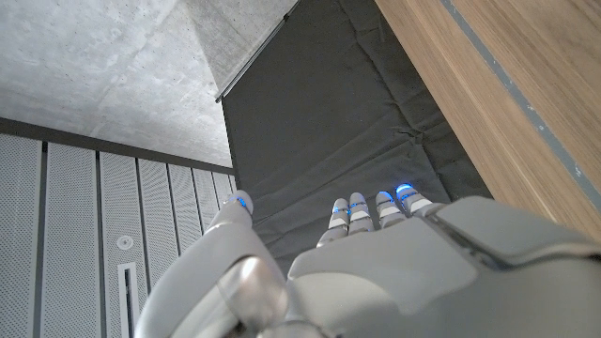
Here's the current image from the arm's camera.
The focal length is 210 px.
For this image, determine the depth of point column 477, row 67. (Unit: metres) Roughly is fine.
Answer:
0.29 m.
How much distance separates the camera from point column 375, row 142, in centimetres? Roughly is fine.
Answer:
67 cm.
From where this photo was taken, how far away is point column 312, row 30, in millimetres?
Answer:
877 mm.
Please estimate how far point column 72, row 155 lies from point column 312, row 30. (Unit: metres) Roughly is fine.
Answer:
1.41 m.
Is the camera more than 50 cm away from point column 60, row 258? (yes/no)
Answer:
Yes.
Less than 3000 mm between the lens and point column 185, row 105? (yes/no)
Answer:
Yes.
